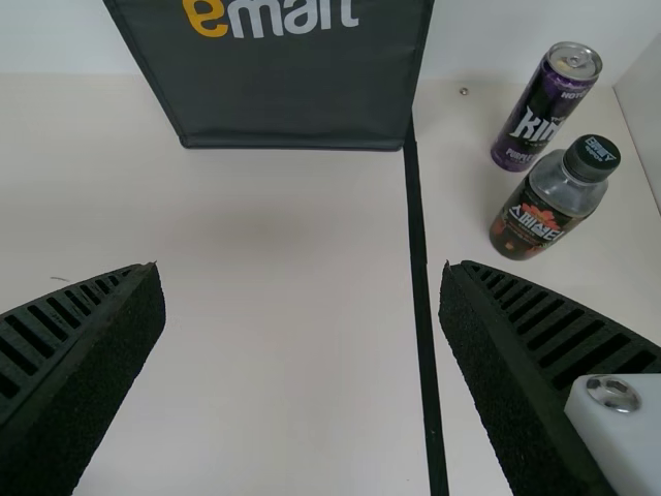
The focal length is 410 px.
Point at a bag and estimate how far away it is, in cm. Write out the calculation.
Position in the image: (242, 72)
Edge pixels: (145, 74), (417, 74)
Size in the image = 417 - 145 = 272 px
Actual size ≈ 28.5 cm
Depth = focal length × actual size / size in the image = 410 × 28.5 / 272 = 43.0 cm
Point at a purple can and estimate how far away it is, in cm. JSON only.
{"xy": [568, 71], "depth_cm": 39.6}
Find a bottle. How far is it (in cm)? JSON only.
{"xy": [565, 185], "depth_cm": 35.6}
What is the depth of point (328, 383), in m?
0.412
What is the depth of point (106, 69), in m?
0.579
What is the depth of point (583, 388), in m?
0.061
